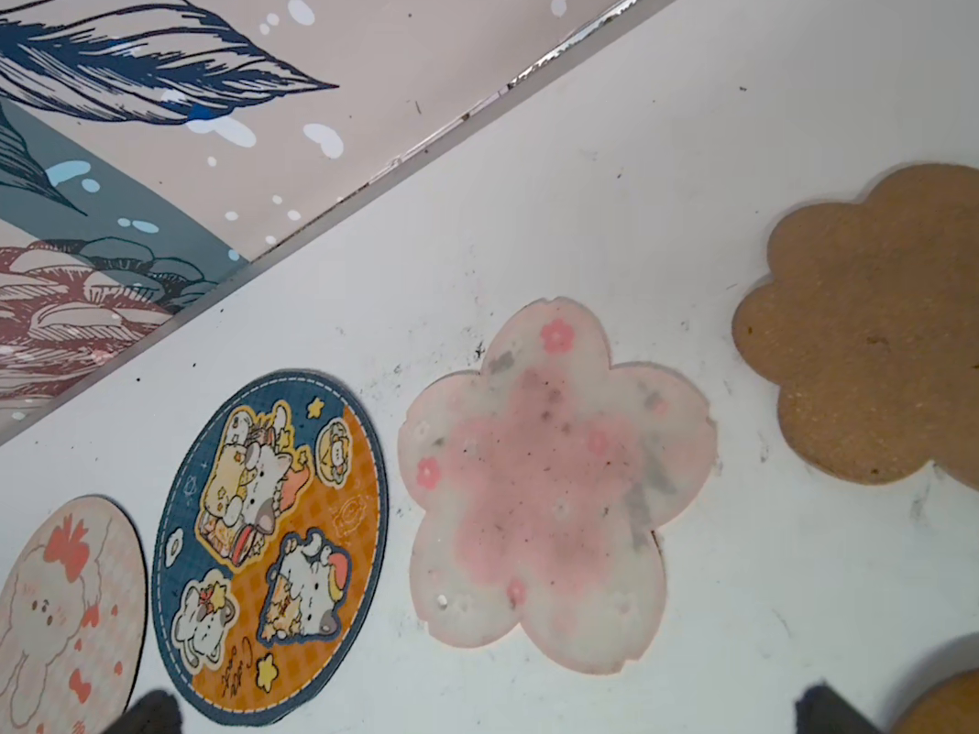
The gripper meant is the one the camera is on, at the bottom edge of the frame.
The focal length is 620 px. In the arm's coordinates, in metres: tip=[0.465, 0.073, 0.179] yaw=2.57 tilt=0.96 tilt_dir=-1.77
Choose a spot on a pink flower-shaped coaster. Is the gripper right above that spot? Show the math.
Pink flower-shaped coaster: at (555, 453)
Going straight down, the gripper lands at: (696, 684)
Offset right in the image ≈ -0.050 m
Offset up in the image ≈ 0.088 m
Image right, in the arm's axes = (cos(yaw), sin(yaw)) = (cos(2.57), sin(2.57)) = (-0.841, 0.541)
Image up, in the arm's axes = (-sin(yaw), cos(yaw)) = (-0.541, -0.841)
Move = offset right * image right + offset up * image up = -0.050 * (-0.841, 0.541) + 0.088 * (-0.541, -0.841) = (-0.006, -0.101) m
Goal = tip + move = (0.465, 0.073) + (-0.006, -0.101) = (0.459, -0.028) m
Length of the move = sqrt((-0.006)^2 + (-0.101)^2) = 0.101 m
Lined up (within 0.02 m)? 0.101 >= 0.02, so no
